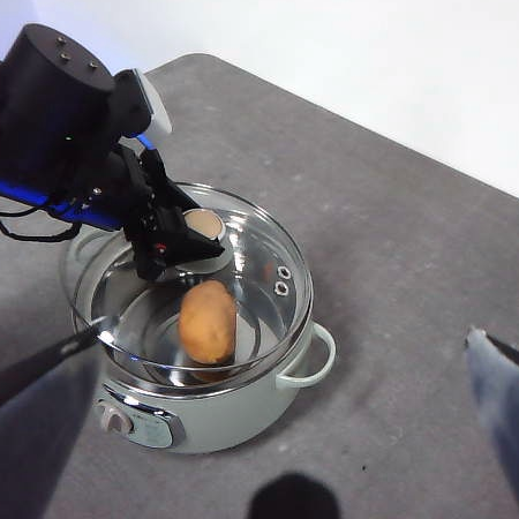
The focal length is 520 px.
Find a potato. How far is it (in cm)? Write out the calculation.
Position in the image: (209, 323)
Endpoints: (177, 323), (237, 323)
Size in the image = 237 - 177 = 60 px
True size ~ 6.2 cm
Distance = focal length * true size / size in the image = 520 * 6.2 / 60 = 53.7 cm
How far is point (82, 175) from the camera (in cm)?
37.4
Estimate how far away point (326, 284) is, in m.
0.709
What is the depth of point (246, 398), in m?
0.470
